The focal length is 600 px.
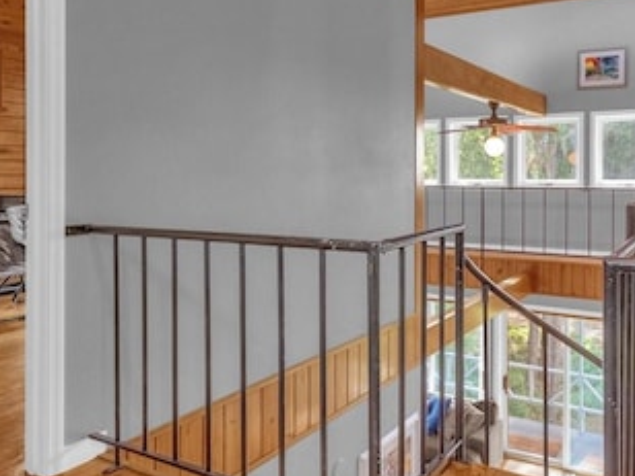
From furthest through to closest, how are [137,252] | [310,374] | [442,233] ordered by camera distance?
[310,374]
[137,252]
[442,233]

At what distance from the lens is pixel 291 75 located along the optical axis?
315 centimetres

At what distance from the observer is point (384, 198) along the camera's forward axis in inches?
158

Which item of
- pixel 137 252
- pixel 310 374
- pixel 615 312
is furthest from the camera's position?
pixel 310 374

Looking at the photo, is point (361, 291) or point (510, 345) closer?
point (361, 291)

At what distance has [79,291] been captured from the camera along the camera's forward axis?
7.55 ft

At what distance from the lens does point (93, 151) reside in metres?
2.29

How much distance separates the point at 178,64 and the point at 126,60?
9.9 inches

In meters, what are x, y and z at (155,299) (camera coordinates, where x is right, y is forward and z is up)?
(-0.64, 2.56, -0.24)

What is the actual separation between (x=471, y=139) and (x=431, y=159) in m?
0.59

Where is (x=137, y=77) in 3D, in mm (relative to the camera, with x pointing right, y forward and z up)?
(-694, 2392, 635)

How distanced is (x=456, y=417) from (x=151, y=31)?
1929 mm

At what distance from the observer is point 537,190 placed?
7.06m

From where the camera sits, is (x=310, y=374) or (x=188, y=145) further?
(x=310, y=374)

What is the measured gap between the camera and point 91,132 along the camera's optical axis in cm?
227

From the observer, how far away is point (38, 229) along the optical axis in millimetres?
2192

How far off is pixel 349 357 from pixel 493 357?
15.0 ft

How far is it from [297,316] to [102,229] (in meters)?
1.36

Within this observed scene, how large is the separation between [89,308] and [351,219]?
1.76 metres

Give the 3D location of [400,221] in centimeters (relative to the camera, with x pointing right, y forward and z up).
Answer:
(60, 423, 13)

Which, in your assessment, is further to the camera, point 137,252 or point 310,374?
point 310,374

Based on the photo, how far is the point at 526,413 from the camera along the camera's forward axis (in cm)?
779

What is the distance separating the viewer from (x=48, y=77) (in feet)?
6.98
